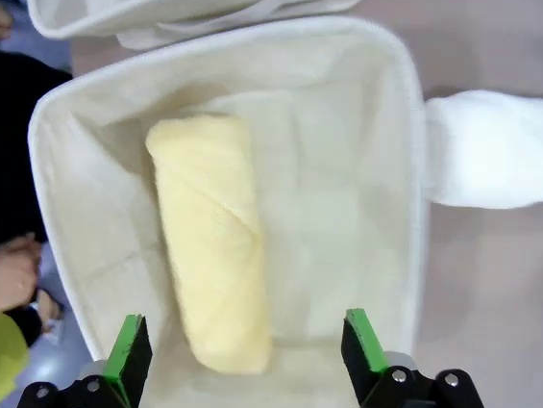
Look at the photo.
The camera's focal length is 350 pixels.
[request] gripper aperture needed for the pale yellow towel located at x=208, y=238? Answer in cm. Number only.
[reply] 7.7
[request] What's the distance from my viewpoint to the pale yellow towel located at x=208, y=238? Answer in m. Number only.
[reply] 0.252
